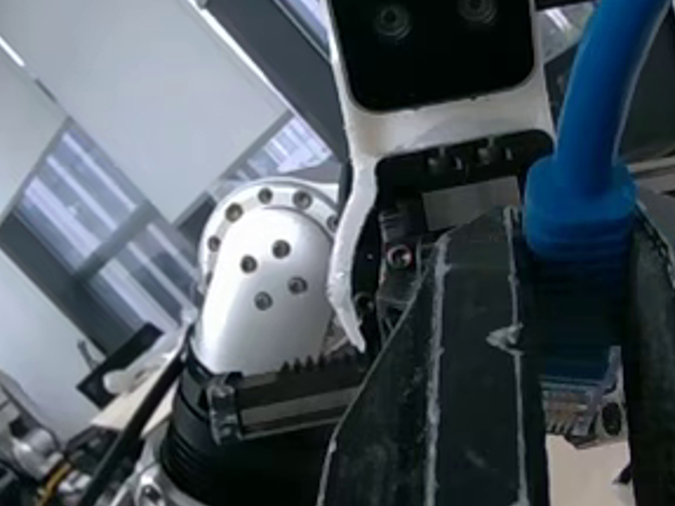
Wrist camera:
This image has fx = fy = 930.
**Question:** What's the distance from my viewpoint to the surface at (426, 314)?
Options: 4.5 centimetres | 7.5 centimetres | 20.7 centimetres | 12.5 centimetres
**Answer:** 7.5 centimetres

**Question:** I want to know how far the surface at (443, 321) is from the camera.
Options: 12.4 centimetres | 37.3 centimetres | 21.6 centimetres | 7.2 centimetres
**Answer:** 7.2 centimetres

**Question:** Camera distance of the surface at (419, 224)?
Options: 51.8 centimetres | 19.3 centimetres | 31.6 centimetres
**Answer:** 19.3 centimetres

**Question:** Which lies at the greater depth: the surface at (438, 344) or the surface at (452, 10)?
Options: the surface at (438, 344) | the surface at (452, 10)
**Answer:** the surface at (452, 10)

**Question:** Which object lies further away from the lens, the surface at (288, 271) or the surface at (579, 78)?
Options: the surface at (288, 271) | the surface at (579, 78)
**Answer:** the surface at (288, 271)

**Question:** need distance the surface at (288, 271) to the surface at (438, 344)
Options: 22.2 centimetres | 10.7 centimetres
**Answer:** 22.2 centimetres

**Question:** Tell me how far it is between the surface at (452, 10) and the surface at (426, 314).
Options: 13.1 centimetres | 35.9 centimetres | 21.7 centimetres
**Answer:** 13.1 centimetres

